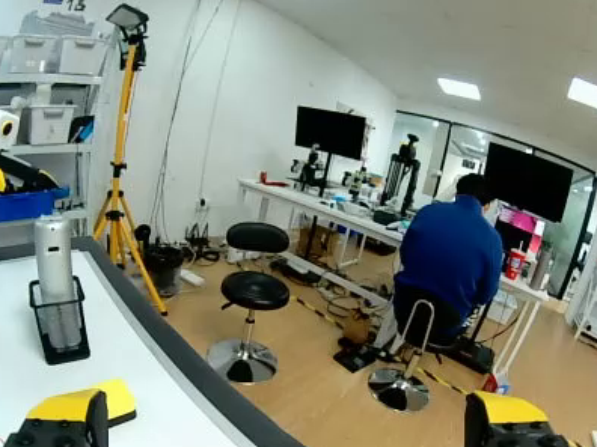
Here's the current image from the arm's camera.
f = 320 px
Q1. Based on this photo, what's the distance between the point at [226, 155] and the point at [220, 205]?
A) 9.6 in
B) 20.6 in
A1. B

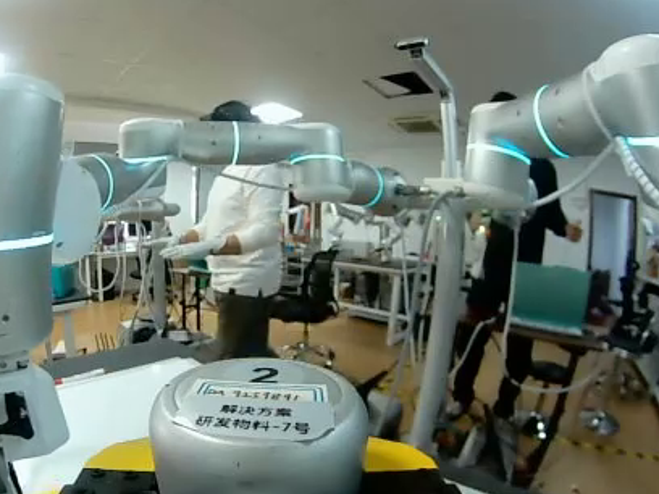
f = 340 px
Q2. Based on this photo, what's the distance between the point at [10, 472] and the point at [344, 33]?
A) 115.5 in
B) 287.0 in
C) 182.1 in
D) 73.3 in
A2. A

